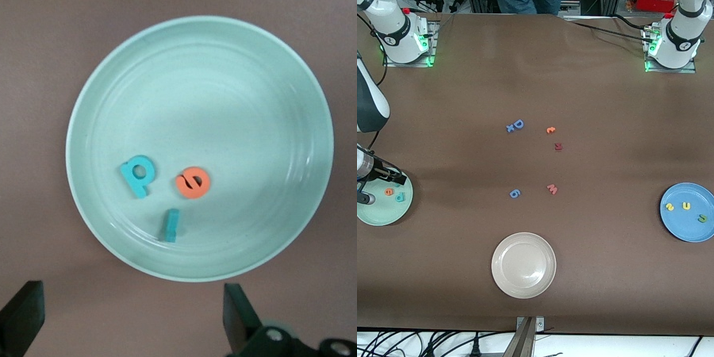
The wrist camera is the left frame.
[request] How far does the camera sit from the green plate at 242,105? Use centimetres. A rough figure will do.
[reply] 24 cm
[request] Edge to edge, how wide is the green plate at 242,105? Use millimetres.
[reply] 196 mm
